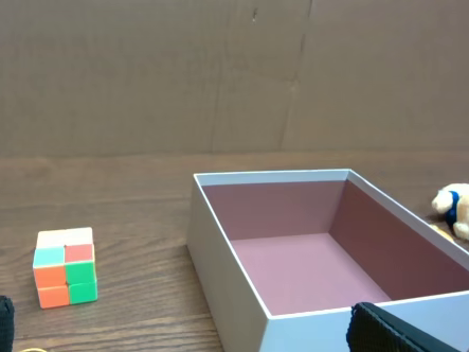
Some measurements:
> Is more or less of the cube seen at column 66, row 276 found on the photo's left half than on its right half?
More
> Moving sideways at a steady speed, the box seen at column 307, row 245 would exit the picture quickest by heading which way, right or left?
Right
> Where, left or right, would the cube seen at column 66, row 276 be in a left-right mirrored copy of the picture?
Right
